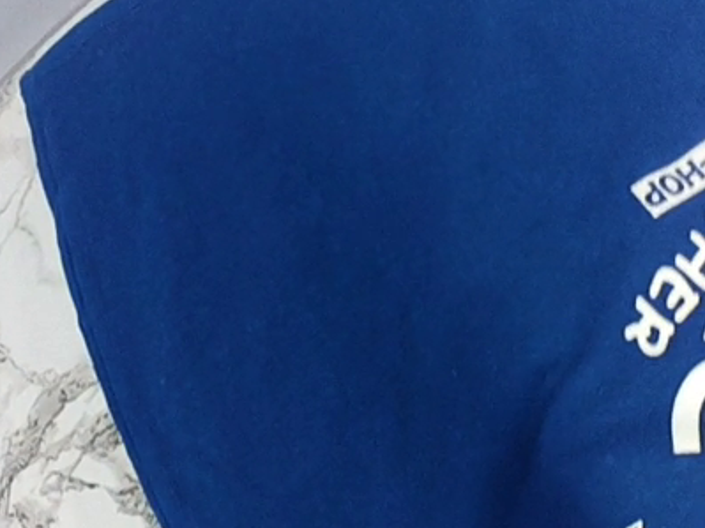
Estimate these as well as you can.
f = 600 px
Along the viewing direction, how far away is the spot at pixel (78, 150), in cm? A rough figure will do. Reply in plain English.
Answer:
It's roughly 24 cm from the lens.
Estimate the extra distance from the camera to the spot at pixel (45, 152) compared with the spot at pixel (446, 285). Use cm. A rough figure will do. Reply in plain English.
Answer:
That's about 8 cm.
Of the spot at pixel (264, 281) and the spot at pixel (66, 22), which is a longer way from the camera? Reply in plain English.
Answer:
The spot at pixel (66, 22) is further away.
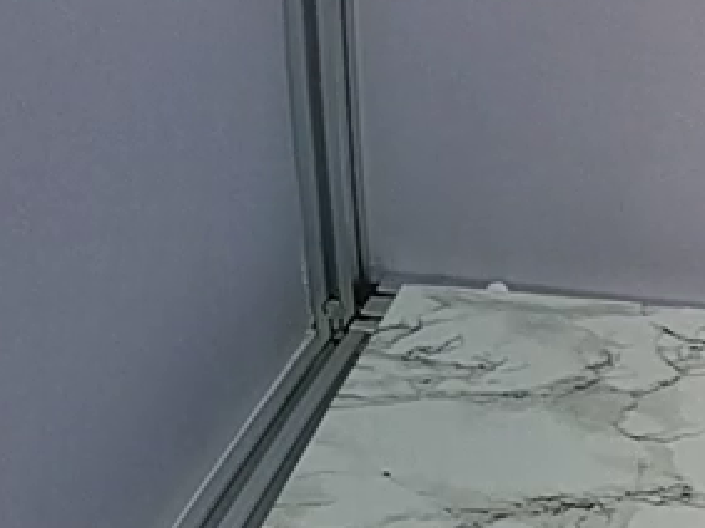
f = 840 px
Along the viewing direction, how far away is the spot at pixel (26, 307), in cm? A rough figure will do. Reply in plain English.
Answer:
It's roughly 29 cm from the lens.
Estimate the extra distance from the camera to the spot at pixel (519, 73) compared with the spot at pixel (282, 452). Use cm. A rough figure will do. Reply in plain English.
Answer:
That's about 9 cm.
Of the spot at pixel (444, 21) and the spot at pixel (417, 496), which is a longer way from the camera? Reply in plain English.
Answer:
The spot at pixel (444, 21) is further away.
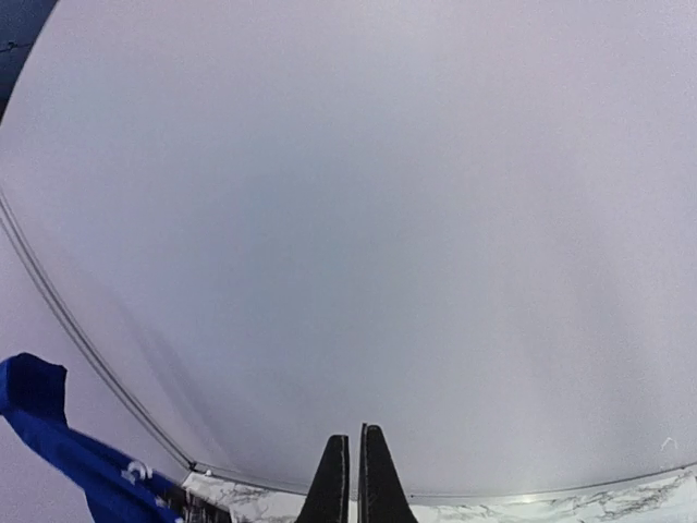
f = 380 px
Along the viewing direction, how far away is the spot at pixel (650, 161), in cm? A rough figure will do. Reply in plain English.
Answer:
It's roughly 22 cm from the lens.
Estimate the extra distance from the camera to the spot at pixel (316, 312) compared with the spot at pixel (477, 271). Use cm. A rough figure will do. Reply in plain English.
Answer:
That's about 10 cm.
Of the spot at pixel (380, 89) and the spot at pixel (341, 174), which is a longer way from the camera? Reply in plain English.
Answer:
The spot at pixel (341, 174) is further away.
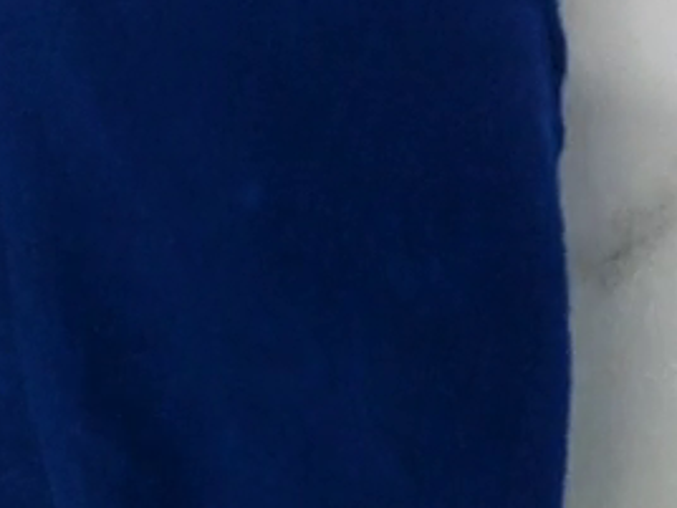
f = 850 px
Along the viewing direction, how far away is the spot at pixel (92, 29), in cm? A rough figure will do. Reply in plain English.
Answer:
It's roughly 11 cm from the lens.
